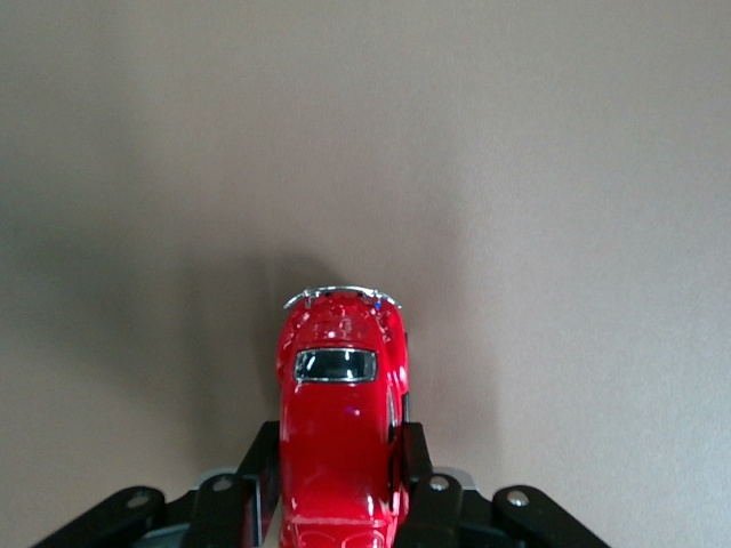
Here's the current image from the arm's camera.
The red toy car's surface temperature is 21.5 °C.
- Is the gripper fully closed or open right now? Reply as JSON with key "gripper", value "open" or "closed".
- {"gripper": "open"}
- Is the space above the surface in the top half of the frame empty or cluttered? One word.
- Empty
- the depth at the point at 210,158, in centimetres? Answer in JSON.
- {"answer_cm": 16.2}
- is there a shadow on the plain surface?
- Yes, there's a shadow.
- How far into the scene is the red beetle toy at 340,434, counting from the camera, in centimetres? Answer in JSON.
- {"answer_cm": 12.9}
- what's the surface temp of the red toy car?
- The red toy car's surface temperature is 21.5 °C.
